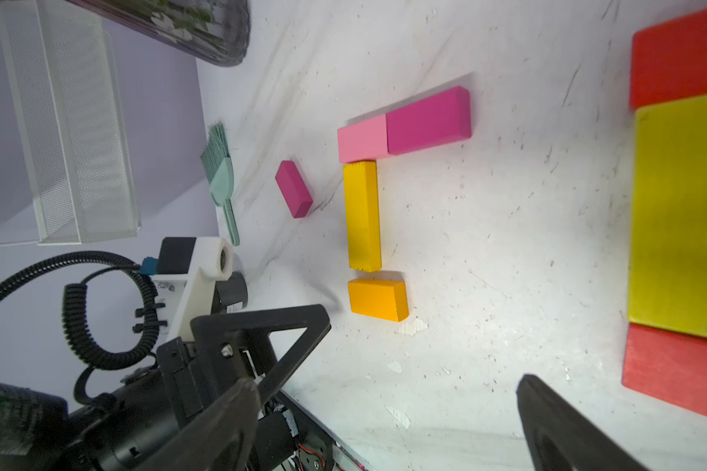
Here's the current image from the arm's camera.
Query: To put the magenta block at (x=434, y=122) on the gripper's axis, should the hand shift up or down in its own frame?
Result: Up.
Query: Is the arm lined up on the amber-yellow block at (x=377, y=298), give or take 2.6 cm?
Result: No.
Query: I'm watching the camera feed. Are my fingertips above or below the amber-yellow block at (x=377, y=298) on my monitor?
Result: Below.
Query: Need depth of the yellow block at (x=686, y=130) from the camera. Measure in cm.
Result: Approximately 10.8 cm.
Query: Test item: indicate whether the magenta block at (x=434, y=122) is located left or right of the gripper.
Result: Right.
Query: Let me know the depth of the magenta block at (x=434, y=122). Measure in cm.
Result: Approximately 18.1 cm.
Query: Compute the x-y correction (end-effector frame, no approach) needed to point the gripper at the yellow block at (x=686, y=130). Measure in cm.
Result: Right by 11.8 cm and up by 7.4 cm.
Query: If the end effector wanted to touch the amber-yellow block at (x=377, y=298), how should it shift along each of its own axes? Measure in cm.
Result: Left by 0.8 cm, down by 6.3 cm and forward by 12.9 cm.
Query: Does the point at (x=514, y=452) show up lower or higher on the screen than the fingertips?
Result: Lower.
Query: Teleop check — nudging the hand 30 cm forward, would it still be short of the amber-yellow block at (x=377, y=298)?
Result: No.
